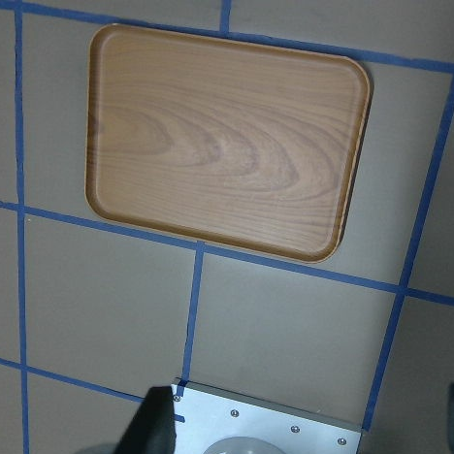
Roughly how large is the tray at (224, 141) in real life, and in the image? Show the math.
Real span ≈ 30.9 cm
Edges: (88, 124), (355, 163)
Apparent span = sqrt((355 - 88)^2 + (163 - 124)^2) = 270 px
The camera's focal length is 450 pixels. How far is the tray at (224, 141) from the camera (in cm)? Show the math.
Distance from the camera = focal length * real span / apparent span = 450 * 30.9 / 270 = 51.5 cm
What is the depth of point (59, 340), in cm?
61.7
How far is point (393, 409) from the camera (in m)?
0.549
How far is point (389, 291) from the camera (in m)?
0.510
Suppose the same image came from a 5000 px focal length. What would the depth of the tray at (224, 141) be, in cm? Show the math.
Distance from the camera = focal length * real span / apparent span = 5000 * 30.9 / 270 = 572.2 cm
